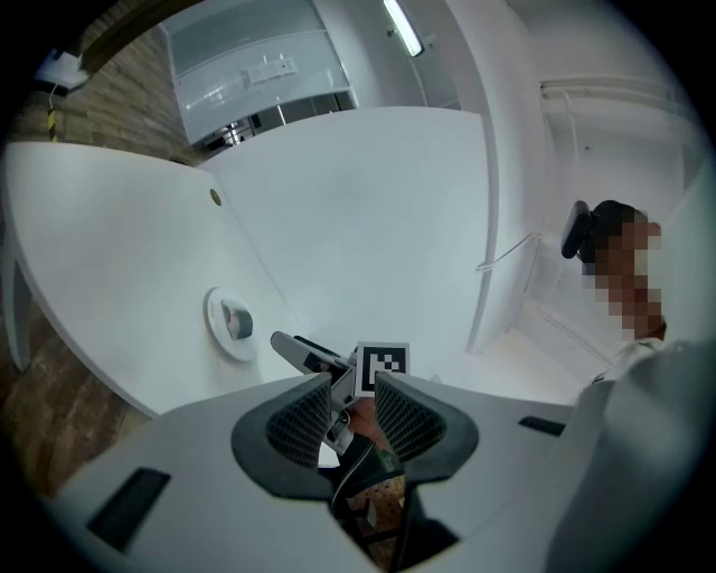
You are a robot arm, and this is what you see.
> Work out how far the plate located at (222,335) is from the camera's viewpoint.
24.9 centimeters
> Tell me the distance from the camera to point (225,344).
24.7 centimeters
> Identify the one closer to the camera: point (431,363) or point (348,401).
Point (348,401)
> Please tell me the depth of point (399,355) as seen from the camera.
20.3 centimeters
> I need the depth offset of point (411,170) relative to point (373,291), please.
-23.4 centimeters
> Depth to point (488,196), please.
96.8 centimeters
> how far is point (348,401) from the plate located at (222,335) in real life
24.7 centimeters
